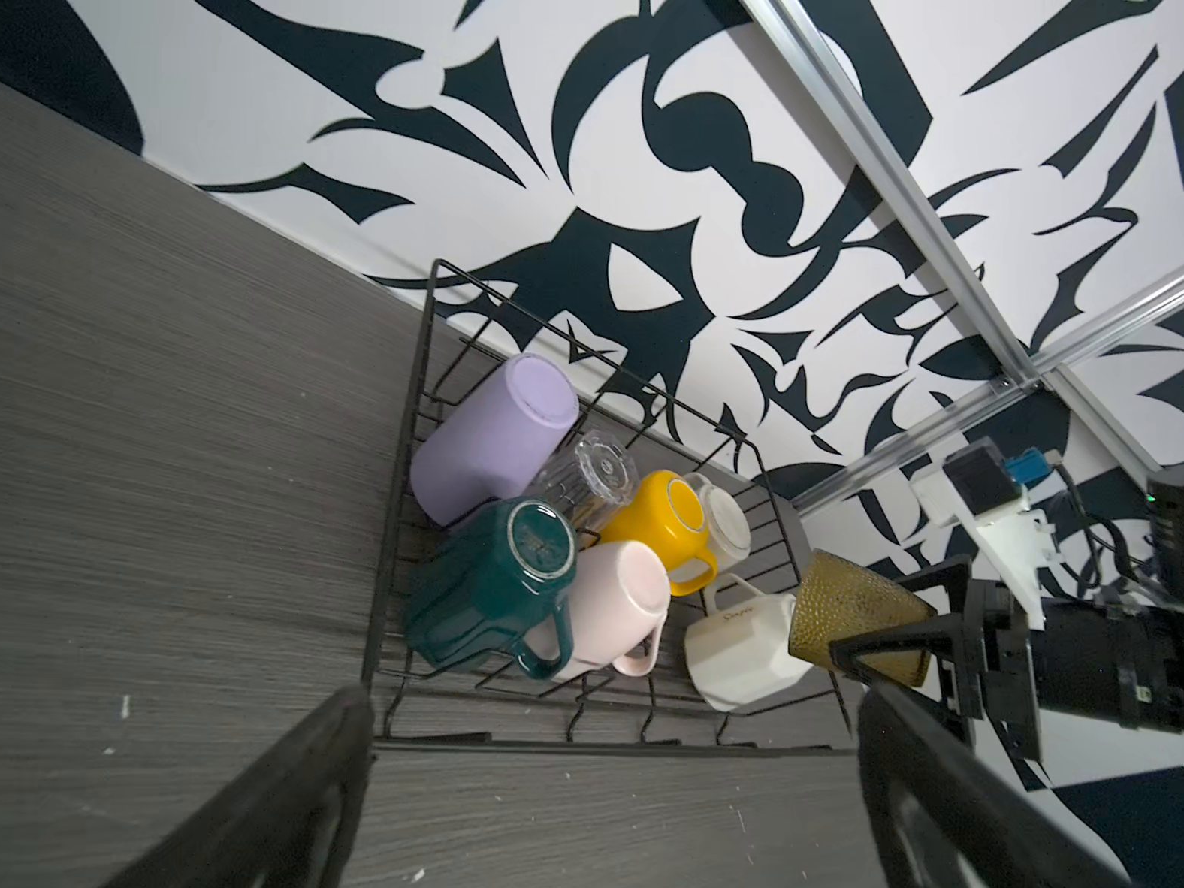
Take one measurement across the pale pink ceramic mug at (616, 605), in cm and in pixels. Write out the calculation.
Physical span ≈ 8.5 cm
Edges: (605, 664), (630, 541)
Span in the image = sqrt((630 - 605)^2 + (664 - 541)^2) = 126 px
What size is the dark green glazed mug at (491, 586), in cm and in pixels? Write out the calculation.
Physical span ≈ 9.3 cm
Edges: (485, 656), (499, 501)
Span in the image = sqrt((499 - 485)^2 + (656 - 501)^2) = 156 px
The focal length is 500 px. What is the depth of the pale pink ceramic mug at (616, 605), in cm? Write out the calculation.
Distance from the camera = focal length * physical span / span in the image = 500 * 8.5 / 126 = 33.7 cm
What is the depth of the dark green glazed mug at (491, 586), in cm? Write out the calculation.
Distance from the camera = focal length * physical span / span in the image = 500 * 9.3 / 156 = 29.8 cm
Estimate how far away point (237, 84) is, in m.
0.41
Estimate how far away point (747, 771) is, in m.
0.51
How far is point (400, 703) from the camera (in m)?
0.33
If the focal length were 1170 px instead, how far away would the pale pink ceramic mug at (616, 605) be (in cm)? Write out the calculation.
Distance from the camera = focal length * physical span / span in the image = 1170 * 8.5 / 126 = 78.9 cm
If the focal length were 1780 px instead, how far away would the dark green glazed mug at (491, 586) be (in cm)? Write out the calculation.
Distance from the camera = focal length * physical span / span in the image = 1780 * 9.3 / 156 = 106.1 cm
